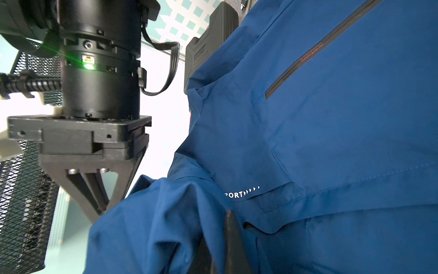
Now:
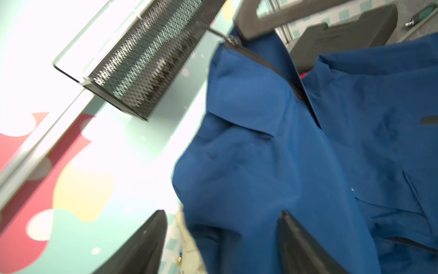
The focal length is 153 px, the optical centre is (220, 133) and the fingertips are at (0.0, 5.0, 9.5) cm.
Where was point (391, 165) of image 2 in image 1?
[265, 146]
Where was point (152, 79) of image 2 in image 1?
[25, 226]
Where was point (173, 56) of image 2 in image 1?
[39, 186]
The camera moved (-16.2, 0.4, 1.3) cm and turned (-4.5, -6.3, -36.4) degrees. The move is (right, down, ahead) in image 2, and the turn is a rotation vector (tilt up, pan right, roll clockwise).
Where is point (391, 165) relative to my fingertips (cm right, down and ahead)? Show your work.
Match in image 1: (265, 146)
Lens distortion: small
Corrected for the turn = (265, 146) rotated by (4.5, 6.3, 36.4) degrees = (269, 165)
Disparity in x = 269 − 391 = -122 px
Pixels from centre = 269 − 220 = 49 px
Depth = (focal length × move right − pixels from centre × move ahead) / disparity = (153 × (-16.2) − 49 × 1.3) / (-122) = (-2478.6 − 63.7) / (-122) = -2542.3 / (-122) = 20.8 cm
Right of the camera ≈ 23.3 cm
Down from the camera ≈ 4.1 cm
From the fingertips = (right, down, depth) − fingertips = (23.3, 4.1, 20.8) − (0.0, 5.0, 9.5) = (23.3, -0.9, 11.3) cm
Between the fingers? no
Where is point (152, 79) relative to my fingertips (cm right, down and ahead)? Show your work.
Match in image 1: (25, 226)
Lens distortion: small
Corrected for the turn = (25, 226) rotated by (4.5, 6.3, 36.4) degrees = (55, 92)
Disparity in x = 55 − 152 = -97 px
Pixels from centre = 55 − 220 = -165 px
Depth = (focal length × move right − pixels from centre × move ahead) / disparity = (153 × (-16.2) − (-165) × 1.3) / (-97) = (-2478.6 − (-214.5)) / (-97) = -2264.1 / (-97) = 23.3 cm
Right of the camera ≈ -10.5 cm
Down from the camera ≈ -7.7 cm
From the fingertips = (right, down, depth) − fingertips = (-10.5, -7.7, 23.3) − (0.0, 5.0, 9.5) = (-10.5, -12.7, 13.8) cm
Between the fingers? no
